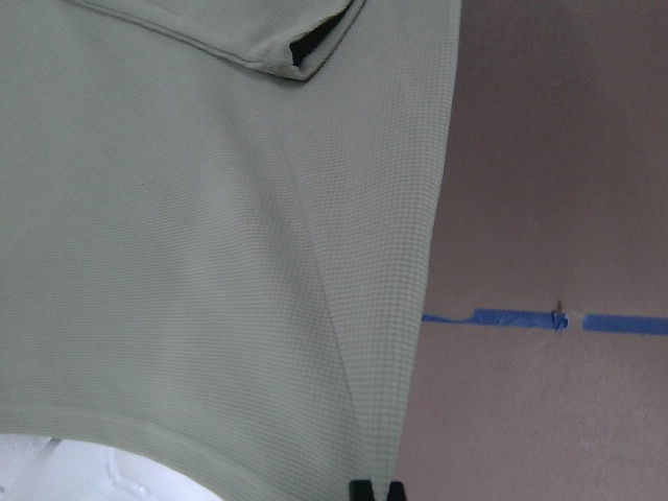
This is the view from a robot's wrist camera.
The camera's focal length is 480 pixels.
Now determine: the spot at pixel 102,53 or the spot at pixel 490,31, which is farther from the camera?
The spot at pixel 102,53, by depth.
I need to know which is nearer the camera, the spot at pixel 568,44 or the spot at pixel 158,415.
The spot at pixel 158,415 sits closer.
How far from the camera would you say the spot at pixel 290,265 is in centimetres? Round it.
Approximately 21 cm.
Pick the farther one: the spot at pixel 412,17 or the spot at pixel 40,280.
That would be the spot at pixel 40,280.
